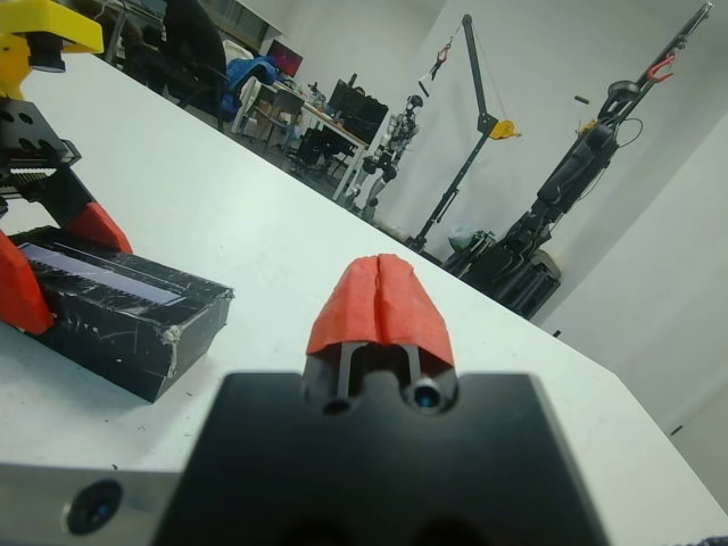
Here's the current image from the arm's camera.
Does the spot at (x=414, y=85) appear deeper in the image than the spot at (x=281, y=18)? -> no
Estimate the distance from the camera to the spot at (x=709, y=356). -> 6.5 feet
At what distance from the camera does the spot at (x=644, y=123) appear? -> 8.7 feet
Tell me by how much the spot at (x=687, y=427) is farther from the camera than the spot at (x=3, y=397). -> 6.1 feet
